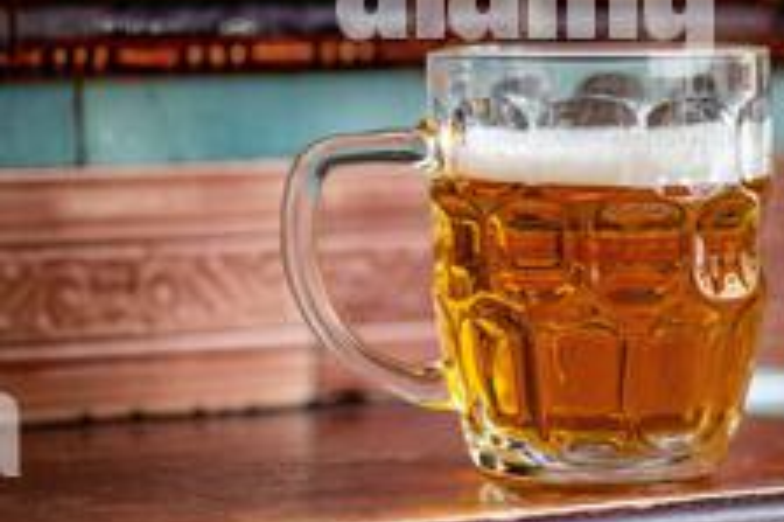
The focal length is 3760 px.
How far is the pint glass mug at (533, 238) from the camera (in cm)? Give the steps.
Edges: (282, 262), (763, 262)
True span ≈ 13.6 cm
Span in pixels = 763 - 282 = 481 px
Distance from the camera = focal length * true span / span in pixels = 3760 * 13.6 / 481 = 106.3 cm
